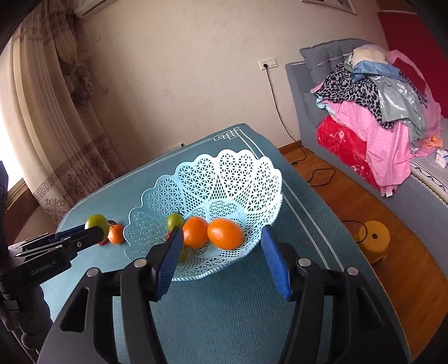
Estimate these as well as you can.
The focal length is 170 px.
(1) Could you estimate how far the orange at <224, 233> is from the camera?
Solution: The orange at <224, 233> sits about 18.0 centimeters away.
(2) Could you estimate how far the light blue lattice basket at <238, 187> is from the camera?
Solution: The light blue lattice basket at <238, 187> sits about 26.8 centimeters away.
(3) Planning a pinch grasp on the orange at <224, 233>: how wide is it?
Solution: 4.2 centimeters or so.
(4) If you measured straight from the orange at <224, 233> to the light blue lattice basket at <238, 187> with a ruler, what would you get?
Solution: Around 10.3 centimeters, point to point.
